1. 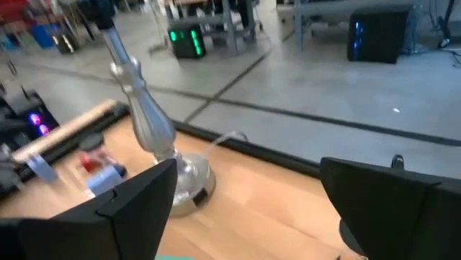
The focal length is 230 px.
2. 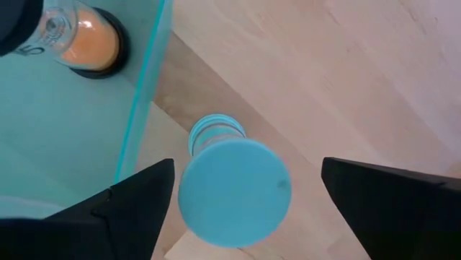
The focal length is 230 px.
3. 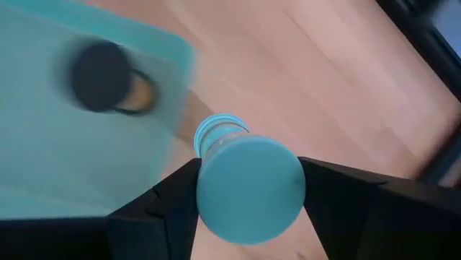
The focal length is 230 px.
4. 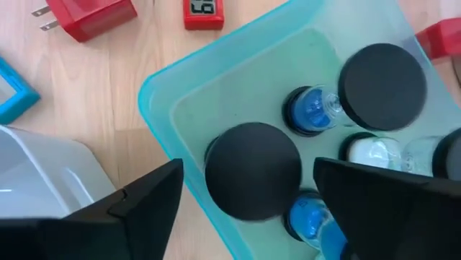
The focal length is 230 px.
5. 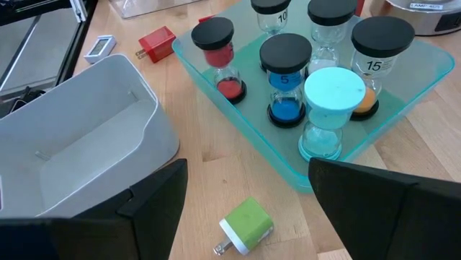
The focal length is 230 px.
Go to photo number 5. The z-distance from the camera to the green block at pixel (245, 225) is 0.20 meters.
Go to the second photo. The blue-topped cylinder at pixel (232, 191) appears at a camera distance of 0.09 meters.
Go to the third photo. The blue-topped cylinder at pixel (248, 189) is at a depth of 0.09 meters.
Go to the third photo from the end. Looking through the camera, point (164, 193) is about 0.07 meters away.
